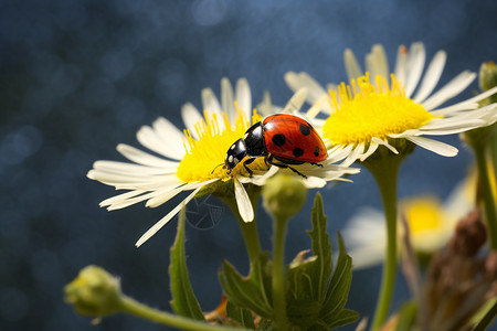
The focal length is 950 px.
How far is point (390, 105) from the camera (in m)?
0.079
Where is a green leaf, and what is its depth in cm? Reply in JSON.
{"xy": [182, 278], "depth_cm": 6.6}
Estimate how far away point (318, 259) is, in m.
0.064
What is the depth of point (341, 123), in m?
0.079
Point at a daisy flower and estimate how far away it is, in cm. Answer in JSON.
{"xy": [200, 160], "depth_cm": 7.8}
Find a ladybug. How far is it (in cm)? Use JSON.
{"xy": [277, 143], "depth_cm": 7.6}
